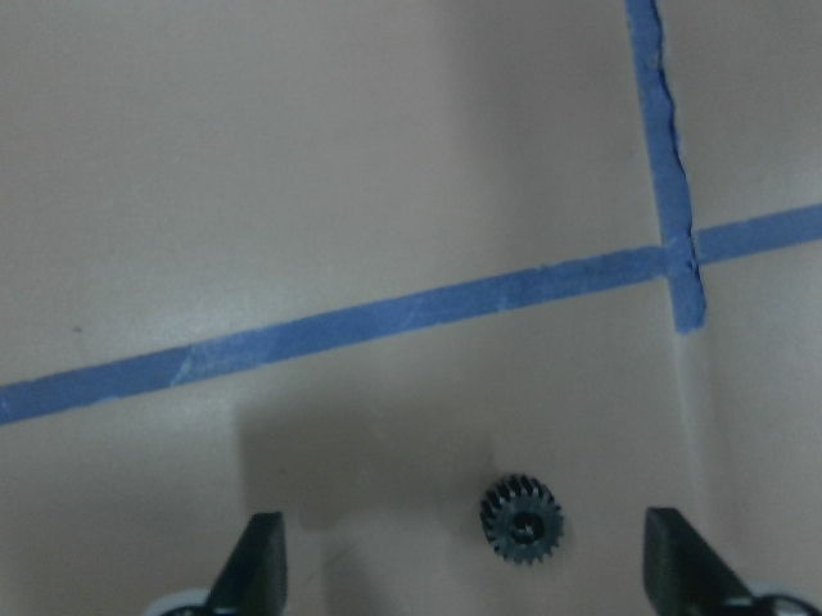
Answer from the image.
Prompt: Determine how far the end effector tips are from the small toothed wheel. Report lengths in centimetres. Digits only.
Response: 1.8

